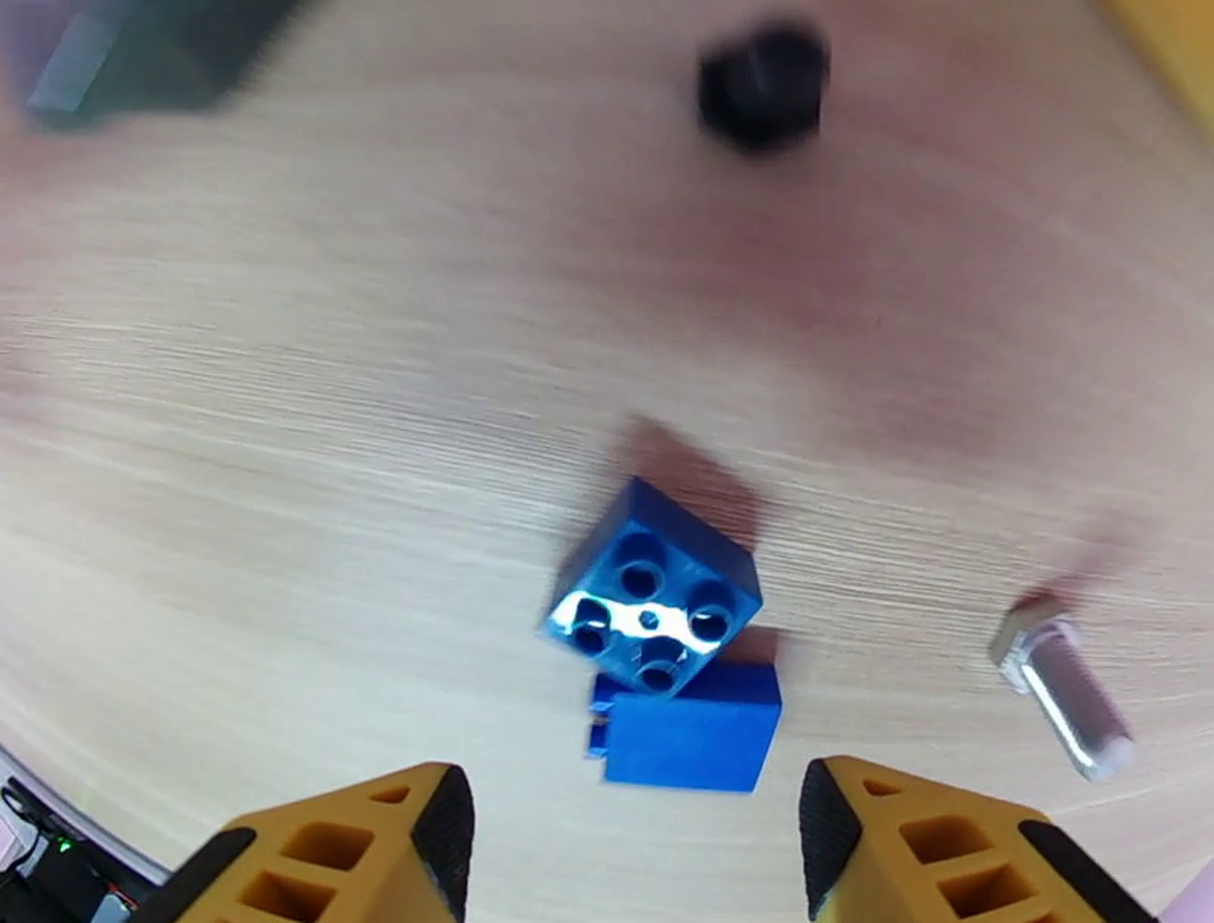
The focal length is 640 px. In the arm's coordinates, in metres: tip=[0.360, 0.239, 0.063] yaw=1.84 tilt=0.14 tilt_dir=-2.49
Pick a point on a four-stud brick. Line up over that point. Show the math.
Four-stud brick: at (654, 594)
Spot straight below the gripper: (647, 668)
Offset right in the picture ≈ 0.001 m
Offset up in the picture ≈ 0.017 m
Picture right, in the arm's axes = (cos(yaw), sin(yaw)) = (cos(1.84), sin(1.84)) = (-0.266, 0.964)
Picture up, in the arm's axes = (-sin(yaw), cos(yaw)) = (-0.964, -0.266)
Move = offset right × picture right + offset up × picture up = 0.001 × (-0.266, 0.964) + 0.017 × (-0.964, -0.266) = (-0.017, -0.004) m
New position = tip + move = (0.360, 0.239) + (-0.017, -0.004) = (0.343, 0.235) m
Distance to move = √((-0.017)² + (-0.004)²) = 0.017 m
Lined up before the move (within 0.02 m)? 0.017 < 0.02, so yes
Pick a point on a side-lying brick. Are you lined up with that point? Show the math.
Side-lying brick: at (686, 726)
Spot straight below the gripper: (647, 668)
Offset right in the picture ≈ 0.009 m
Offset up in the picture ≈ -0.021 m
Picture right, in the arm's axes = (cos(yaw), sin(yaw)) = (cos(1.84), sin(1.84)) = (-0.266, 0.964)
Picture up, in the arm's axes = (-sin(yaw), cos(yaw)) = (-0.964, -0.266)
Move = offset right × picture right + offset up × picture up = 0.009 × (-0.266, 0.964) + (-0.021) × (-0.964, -0.266) = (0.018, 0.014) m
New position = tip + move = (0.360, 0.239) + (0.018, 0.014) = (0.378, 0.253) m
Distance to move = √(0.018² + 0.014²) = 0.023 m
Lined up (within 0.02 m)? 0.023 ≥ 0.02, so no
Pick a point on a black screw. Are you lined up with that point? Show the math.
Black screw: at (764, 81)
Spot straight below the gripper: (647, 668)
Offset right in the picture ≈ 0.017 m
Offset up in the picture ≈ 0.102 m
Picture right, in the arm's axes = (cos(yaw), sin(yaw)) = (cos(1.84), sin(1.84)) = (-0.266, 0.964)
Picture up, in the arm's axes = (-sin(yaw), cos(yaw)) = (-0.964, -0.266)
Move = offset right × picture right + offset up × picture up = 0.017 × (-0.266, 0.964) + 0.102 × (-0.964, -0.266) = (-0.103, -0.011) m
New position = tip + move = (0.360, 0.239) + (-0.103, -0.011) = (0.257, 0.228) m
Distance to move = √((-0.103)² + (-0.011)²) = 0.104 m
Lined up (within 0.02 m)? 0.104 ≥ 0.02, so no
